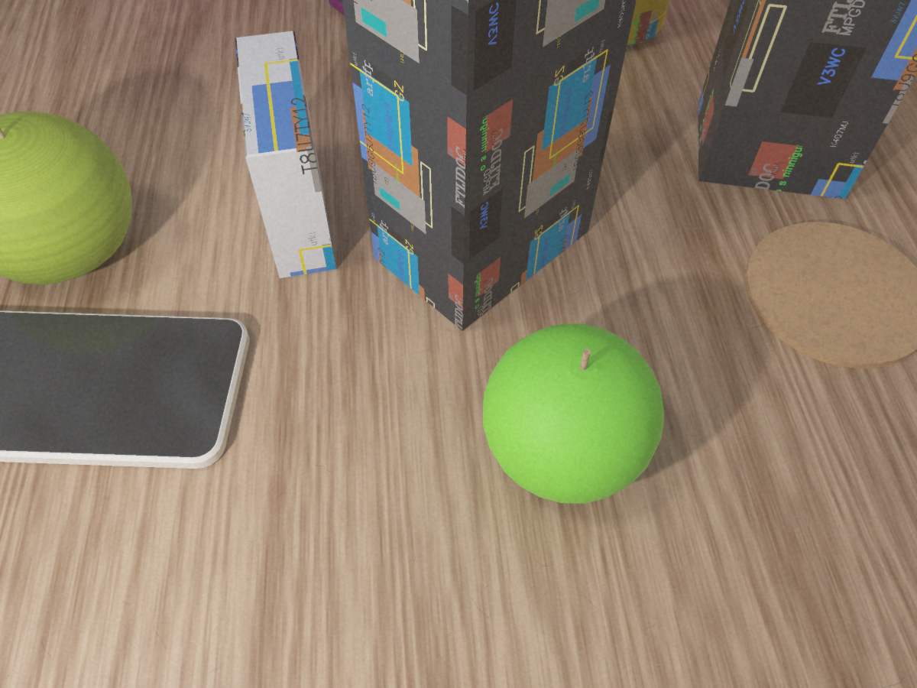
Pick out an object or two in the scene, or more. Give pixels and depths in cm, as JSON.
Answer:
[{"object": "box", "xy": [283, 153], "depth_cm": 32.7}]

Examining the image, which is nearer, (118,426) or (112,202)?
(118,426)

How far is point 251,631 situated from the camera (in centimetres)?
29.3

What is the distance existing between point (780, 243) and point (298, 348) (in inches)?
9.76

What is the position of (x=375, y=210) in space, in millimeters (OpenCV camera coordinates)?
(-39, -62, 364)

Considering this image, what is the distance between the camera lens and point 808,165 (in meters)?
0.41

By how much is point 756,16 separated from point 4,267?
353 mm

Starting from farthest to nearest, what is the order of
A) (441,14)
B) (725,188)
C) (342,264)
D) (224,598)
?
1. (725,188)
2. (342,264)
3. (224,598)
4. (441,14)

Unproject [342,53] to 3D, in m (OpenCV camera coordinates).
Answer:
(-0.073, -0.184, 0.495)

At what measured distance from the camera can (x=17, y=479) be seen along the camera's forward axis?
0.33m

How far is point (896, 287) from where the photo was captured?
38.4 centimetres

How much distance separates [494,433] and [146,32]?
383mm

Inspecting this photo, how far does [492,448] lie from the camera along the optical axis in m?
0.30

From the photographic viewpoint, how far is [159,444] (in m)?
0.33

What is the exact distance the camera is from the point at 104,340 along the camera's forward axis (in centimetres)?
35.8

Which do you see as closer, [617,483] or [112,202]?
[617,483]

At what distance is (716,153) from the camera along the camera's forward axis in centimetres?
41.3

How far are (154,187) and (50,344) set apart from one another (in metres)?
0.11
